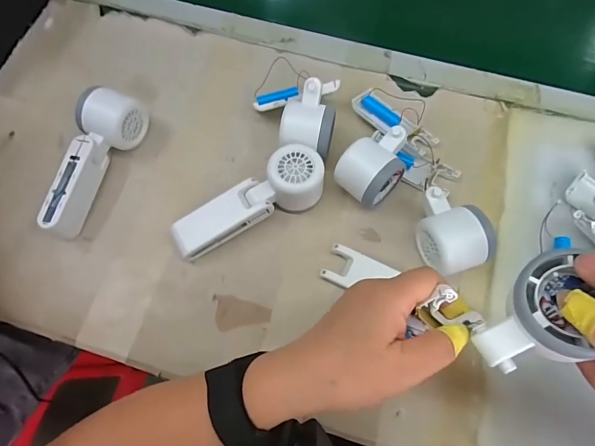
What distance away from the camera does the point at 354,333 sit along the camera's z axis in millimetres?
226

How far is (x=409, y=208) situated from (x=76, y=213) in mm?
353

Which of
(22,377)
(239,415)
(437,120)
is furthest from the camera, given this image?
(22,377)

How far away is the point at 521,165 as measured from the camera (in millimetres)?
429

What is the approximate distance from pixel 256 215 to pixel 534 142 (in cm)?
32.7

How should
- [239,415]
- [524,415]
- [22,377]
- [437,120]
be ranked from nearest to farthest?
1. [239,415]
2. [524,415]
3. [437,120]
4. [22,377]

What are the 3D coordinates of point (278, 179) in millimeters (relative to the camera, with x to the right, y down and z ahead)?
(-19, -43, 379)

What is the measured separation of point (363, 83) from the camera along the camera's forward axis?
46.3cm

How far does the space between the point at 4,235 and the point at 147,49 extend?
0.27m

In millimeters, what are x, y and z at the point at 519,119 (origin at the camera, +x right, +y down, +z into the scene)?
(257, -120, 442)

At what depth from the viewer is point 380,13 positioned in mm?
641

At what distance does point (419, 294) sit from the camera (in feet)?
0.79

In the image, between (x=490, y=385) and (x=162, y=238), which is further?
(x=162, y=238)

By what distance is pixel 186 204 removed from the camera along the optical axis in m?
0.42

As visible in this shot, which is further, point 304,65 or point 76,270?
point 304,65

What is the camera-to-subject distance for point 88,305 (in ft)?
1.24

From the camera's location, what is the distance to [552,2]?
549mm

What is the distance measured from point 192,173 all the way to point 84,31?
249mm

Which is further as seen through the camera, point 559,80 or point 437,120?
point 559,80

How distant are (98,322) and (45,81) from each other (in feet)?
1.00

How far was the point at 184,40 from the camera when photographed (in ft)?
1.59

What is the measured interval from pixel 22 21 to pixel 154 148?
0.24 m

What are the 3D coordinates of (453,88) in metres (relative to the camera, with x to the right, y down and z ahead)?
(0.190, -0.164, 0.465)
